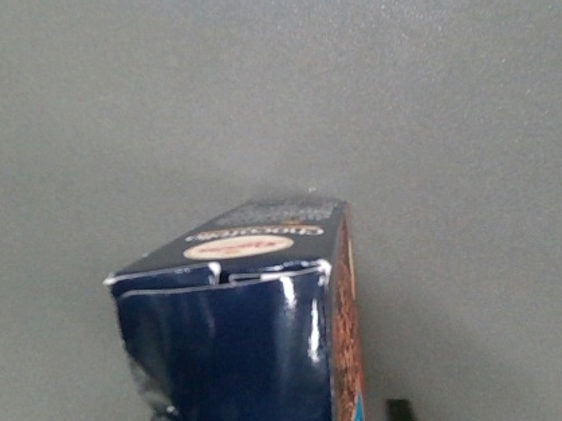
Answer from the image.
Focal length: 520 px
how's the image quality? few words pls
Soft and grainy, slightly blurry
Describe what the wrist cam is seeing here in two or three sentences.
A dark navy cardboard package with a brown patterned side sits at the bottom of the frame, against a plain grey surface. One face has a pale oval logo and some small print. A small blurry dark object pokes in at the bottom edge, to the right of the package.
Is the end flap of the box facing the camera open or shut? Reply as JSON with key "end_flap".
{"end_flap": "shut"}
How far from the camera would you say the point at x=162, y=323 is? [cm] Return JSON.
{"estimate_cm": 9.0}
